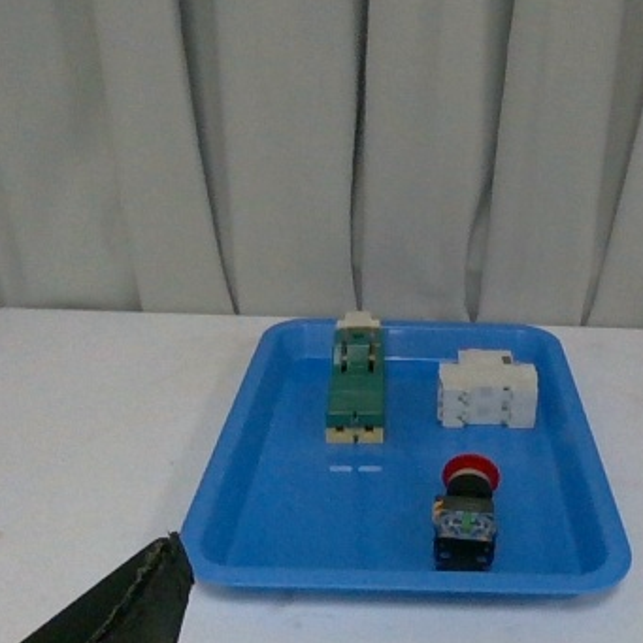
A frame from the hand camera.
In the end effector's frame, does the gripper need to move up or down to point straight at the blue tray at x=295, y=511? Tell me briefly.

Shift down.

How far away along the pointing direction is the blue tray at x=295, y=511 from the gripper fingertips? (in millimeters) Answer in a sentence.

The remaining forward travel before the fingers are even with the blue tray at x=295, y=511 is 318 millimeters.

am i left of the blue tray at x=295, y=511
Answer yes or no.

no

